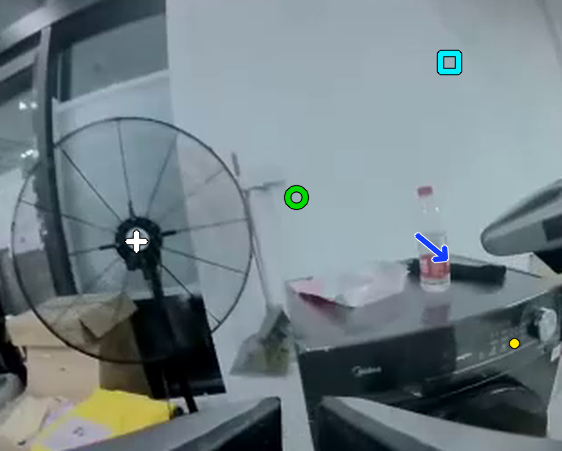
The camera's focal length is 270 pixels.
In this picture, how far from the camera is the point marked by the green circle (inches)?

44.3

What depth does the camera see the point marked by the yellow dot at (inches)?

14.6

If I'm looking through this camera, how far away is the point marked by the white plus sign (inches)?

31.5

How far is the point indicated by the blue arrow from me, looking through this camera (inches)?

20.2

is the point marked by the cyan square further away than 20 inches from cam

Yes.

